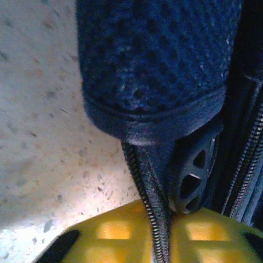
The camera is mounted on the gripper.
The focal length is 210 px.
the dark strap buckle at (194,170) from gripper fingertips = 40 mm.
